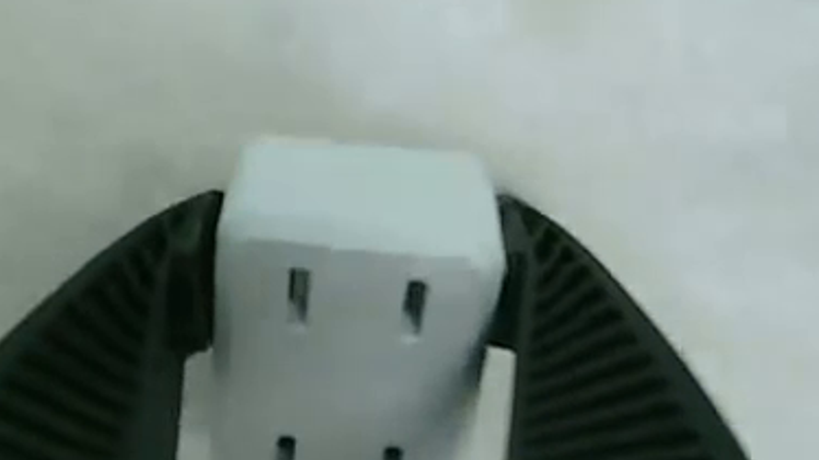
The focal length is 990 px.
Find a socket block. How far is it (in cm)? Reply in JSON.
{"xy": [349, 327], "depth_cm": 12.0}
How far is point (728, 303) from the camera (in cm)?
13.2
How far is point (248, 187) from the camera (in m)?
0.12
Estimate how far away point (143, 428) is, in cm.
9.7
